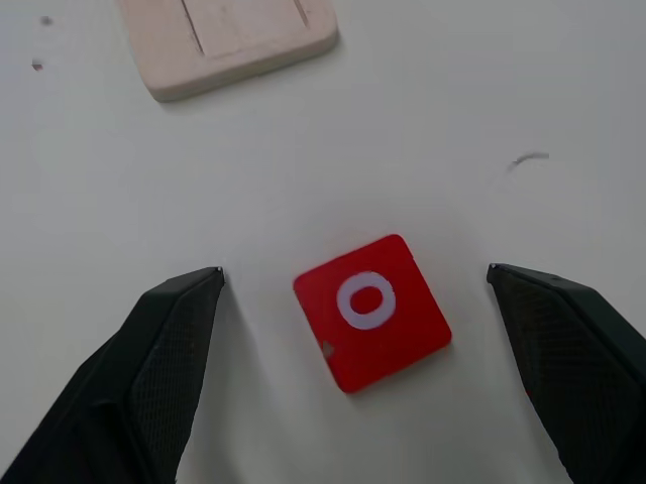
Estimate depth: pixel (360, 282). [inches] Close to 4.0 in.
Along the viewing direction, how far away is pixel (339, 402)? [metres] About 0.102 m from the camera.
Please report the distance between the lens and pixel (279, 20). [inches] The depth is 5.0 in.
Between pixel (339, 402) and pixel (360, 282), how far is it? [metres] About 0.031 m apart.
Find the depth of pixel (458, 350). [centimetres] 10.5 cm.
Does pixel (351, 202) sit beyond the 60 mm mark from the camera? Yes
